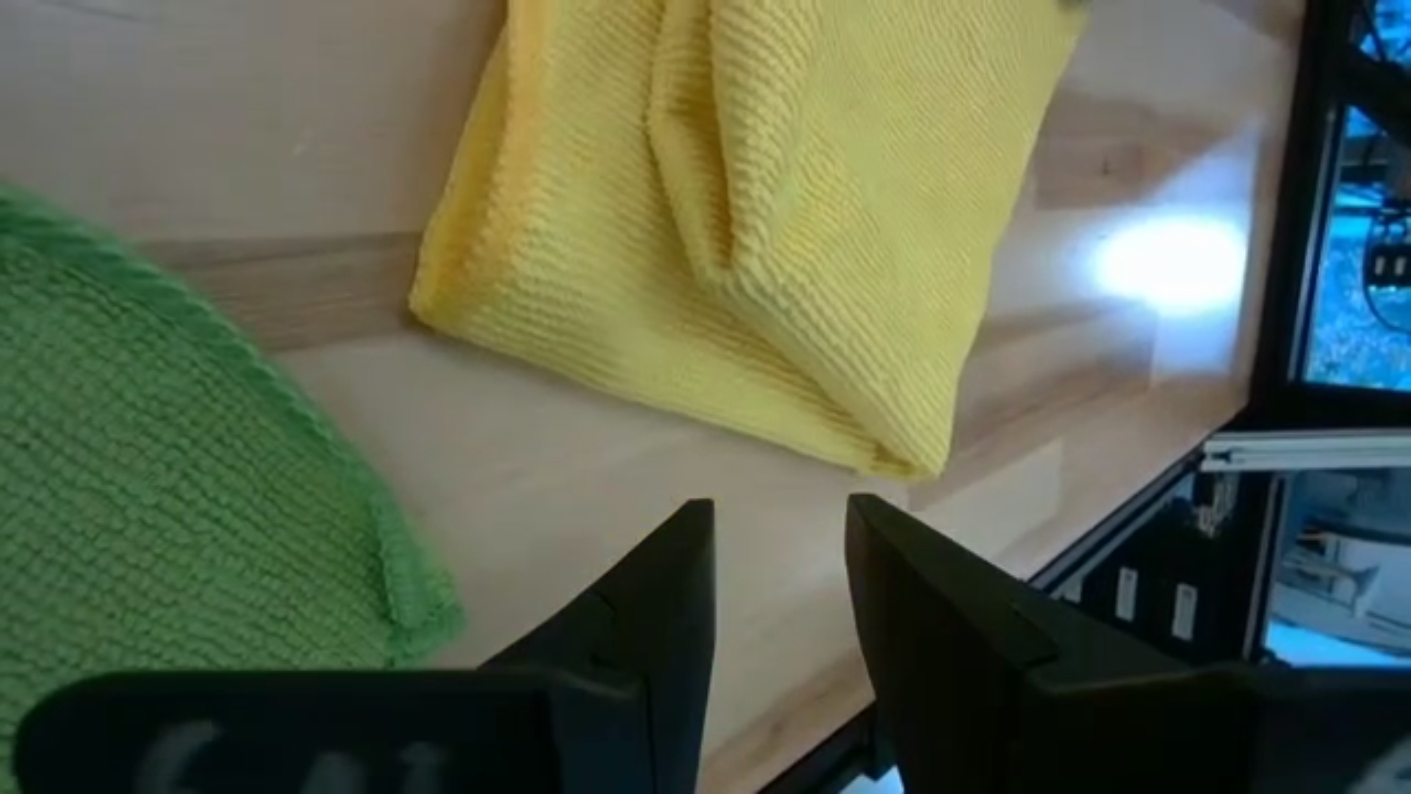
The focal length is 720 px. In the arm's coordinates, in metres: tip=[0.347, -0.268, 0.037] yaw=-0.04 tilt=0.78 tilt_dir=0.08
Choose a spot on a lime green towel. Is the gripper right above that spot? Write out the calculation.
Lime green towel: at (208, 543)
Where the gripper would land: (622, 467)
Offset right in the image ≈ -0.066 m
Offset up in the image ≈ 0.009 m (as if seen from straight overhead; perspective puts the point's pixel below the landing spot)
Image right, in the arm's axes = (cos(yaw), sin(yaw)) = (cos(-0.04), sin(-0.04)) = (0.999, -0.040)
Image up, in the arm's axes = (-sin(yaw), cos(yaw)) = (0.040, 0.999)
Move = offset right · image right + offset up · image up = -0.066 · (0.999, -0.040) + 0.009 · (0.040, 0.999) = (-0.066, 0.012) m
Target = tip + move = (0.347, -0.268) + (-0.066, 0.012) = (0.281, -0.256) m
Distance to move = √((-0.066)² + 0.012²) = 0.067 m
Lined up (within 0.02 m)? 0.067 ≥ 0.02, so no
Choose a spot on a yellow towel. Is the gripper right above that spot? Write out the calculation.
Yellow towel: at (722, 212)
Where the gripper would land: (622, 467)
Offset right in the image ≈ 0.006 m
Offset up in the image ≈ 0.047 m
Image right, in the arm's axes = (cos(yaw), sin(yaw)) = (cos(-0.04), sin(-0.04)) = (0.999, -0.040)
Image up, in the arm's axes = (-sin(yaw), cos(yaw)) = (0.040, 0.999)
Move = offset right · image right + offset up · image up = 0.006 · (0.999, -0.040) + 0.047 · (0.040, 0.999) = (0.008, 0.047) m
Target = tip + move = (0.347, -0.268) + (0.008, 0.047) = (0.355, -0.221) m
Distance to move = √(0.008² + 0.047²) = 0.048 m
Lined up (within 0.02 m)? 0.048 ≥ 0.02, so no
